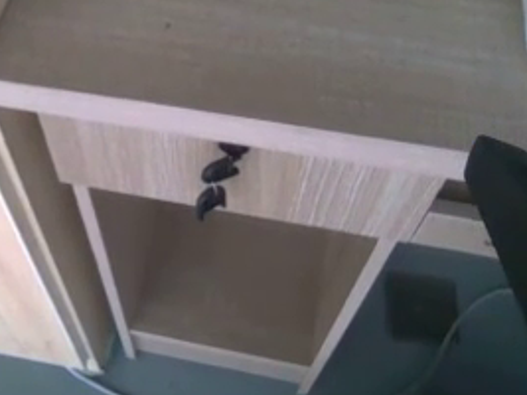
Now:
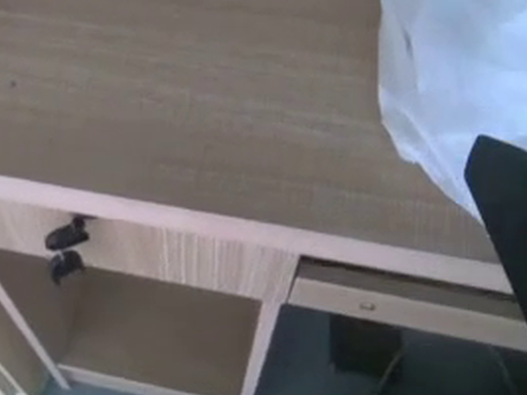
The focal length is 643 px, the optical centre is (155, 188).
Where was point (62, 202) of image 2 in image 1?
[223, 132]
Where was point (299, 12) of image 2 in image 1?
out of view
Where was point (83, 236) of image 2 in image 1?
[234, 169]
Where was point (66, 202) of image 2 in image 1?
[227, 132]
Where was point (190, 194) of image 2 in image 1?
[355, 122]
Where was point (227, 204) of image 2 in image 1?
[392, 130]
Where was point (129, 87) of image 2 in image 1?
[281, 27]
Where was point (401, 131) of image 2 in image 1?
out of view
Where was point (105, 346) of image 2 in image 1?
[176, 313]
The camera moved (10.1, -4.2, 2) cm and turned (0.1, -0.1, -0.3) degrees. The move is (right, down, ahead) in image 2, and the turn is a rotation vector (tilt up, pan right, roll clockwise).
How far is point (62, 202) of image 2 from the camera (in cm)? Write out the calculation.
In image 1: (223, 132)
Lens distortion: small
With the camera's turn undone = (223, 132) rotated by (-0.1, 0.1, 0.3) degrees = (224, 133)
Shift in x = 224 − 62 = 162 px
Pixels from centre = 224 − 155 = 69 px
Depth = (focal length × move right − pixels from centre × move ahead) / shift = (643 × 10.1 − 69 × 2) / 162 = (6494.3 − 138) / 162 = 6356.3 / 162 = 39.2 cm
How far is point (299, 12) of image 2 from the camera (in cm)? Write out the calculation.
In image 1: out of view, so can't triangulate
Depth by eye ≈ 42.8 cm
